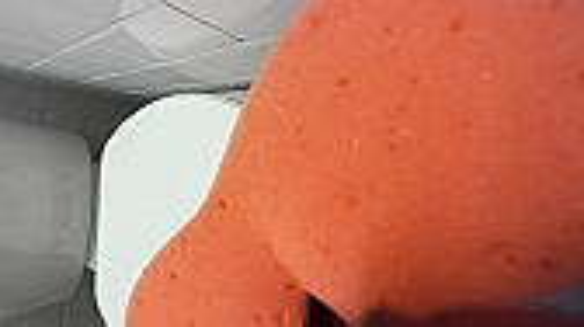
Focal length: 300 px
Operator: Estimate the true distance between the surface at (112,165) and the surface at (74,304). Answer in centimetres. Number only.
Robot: 47.8
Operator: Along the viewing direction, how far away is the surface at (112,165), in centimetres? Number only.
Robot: 49.9
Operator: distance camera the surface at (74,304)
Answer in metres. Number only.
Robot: 0.741
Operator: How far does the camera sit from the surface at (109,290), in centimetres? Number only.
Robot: 46.2
